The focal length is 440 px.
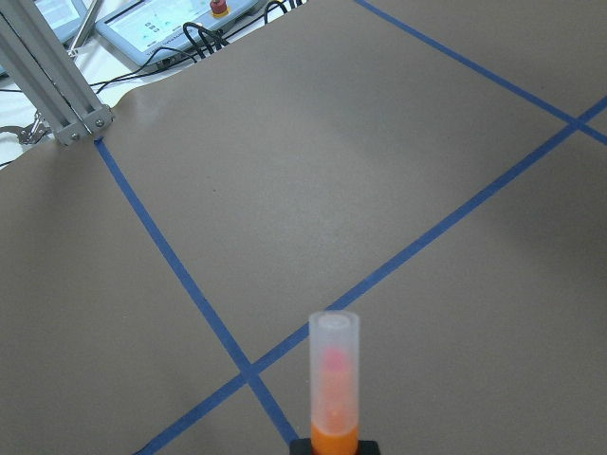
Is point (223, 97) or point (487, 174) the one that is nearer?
point (487, 174)

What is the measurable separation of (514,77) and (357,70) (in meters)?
0.178

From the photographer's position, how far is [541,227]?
385mm

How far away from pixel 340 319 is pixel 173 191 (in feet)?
1.230

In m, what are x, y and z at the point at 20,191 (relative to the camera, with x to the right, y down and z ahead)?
(-0.331, -0.044, 0.512)

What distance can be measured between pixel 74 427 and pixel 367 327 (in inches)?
9.83

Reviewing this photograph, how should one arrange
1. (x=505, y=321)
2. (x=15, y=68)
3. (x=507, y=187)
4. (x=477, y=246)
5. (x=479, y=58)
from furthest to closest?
(x=479, y=58) → (x=15, y=68) → (x=507, y=187) → (x=477, y=246) → (x=505, y=321)

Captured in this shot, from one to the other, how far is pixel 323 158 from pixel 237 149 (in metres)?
0.101

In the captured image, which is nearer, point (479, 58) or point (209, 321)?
point (209, 321)

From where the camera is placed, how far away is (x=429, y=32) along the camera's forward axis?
0.556 meters

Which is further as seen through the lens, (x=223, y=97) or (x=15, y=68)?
(x=223, y=97)

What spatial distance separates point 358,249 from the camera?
402 millimetres

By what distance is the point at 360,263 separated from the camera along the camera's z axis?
394 millimetres

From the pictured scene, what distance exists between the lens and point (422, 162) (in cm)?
44.5

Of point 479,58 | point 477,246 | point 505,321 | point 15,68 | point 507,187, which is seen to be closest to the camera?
point 505,321

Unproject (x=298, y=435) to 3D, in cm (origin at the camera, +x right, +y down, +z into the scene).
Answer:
(-0.4, 15.2, 32.4)

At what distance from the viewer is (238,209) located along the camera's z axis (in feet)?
1.470

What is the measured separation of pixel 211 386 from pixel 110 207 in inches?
9.35

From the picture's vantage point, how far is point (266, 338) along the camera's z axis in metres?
0.369

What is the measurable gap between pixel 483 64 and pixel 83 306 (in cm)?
50.0

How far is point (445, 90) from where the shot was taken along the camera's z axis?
49.6cm

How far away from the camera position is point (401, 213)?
415 millimetres

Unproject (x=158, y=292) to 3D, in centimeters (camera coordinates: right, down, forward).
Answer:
(-13.5, 5.9, 40.9)
